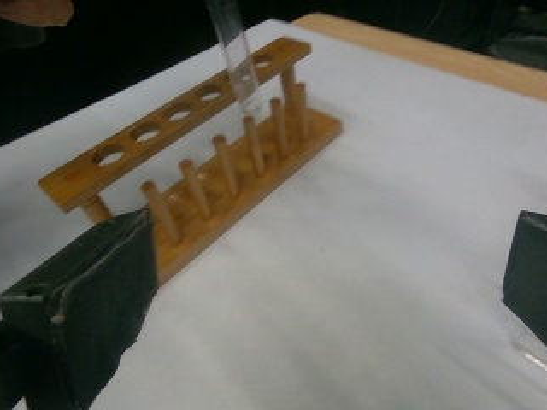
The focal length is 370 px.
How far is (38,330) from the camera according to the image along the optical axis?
57mm

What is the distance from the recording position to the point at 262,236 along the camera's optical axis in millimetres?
296

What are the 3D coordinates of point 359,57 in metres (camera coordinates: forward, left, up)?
(0.475, -0.112, 0.192)

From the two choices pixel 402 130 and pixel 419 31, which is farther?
pixel 419 31

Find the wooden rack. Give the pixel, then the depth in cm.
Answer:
(185, 166), 25.4 cm

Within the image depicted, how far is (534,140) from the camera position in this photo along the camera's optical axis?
32.3 centimetres

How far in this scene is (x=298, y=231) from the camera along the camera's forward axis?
0.29 meters

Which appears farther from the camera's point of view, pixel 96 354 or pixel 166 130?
pixel 166 130

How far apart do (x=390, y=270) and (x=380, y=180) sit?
0.303 feet

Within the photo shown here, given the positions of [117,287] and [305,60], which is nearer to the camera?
[117,287]

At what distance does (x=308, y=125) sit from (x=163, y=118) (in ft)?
0.42

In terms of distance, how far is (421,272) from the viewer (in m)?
0.25

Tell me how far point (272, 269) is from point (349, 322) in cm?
6.8

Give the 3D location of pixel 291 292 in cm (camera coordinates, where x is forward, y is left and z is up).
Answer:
(25.7, -1.3, -6.1)

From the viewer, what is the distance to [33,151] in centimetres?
43.4

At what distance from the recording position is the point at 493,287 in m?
0.24

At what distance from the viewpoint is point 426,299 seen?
238mm

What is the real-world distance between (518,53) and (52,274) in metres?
1.97
